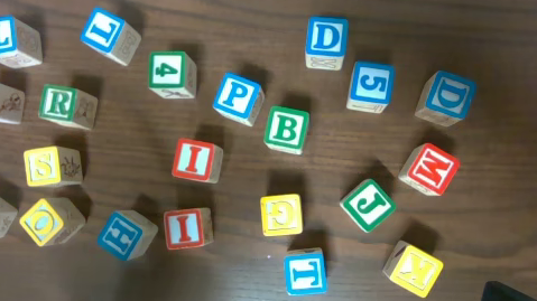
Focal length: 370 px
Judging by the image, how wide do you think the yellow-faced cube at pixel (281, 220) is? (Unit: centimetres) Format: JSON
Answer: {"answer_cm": 2.9}
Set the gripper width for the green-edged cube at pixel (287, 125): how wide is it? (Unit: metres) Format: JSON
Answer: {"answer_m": 0.031}
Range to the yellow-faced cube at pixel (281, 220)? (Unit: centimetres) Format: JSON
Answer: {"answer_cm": 27.8}
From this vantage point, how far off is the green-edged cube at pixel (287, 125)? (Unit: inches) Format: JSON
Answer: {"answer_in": 11.0}
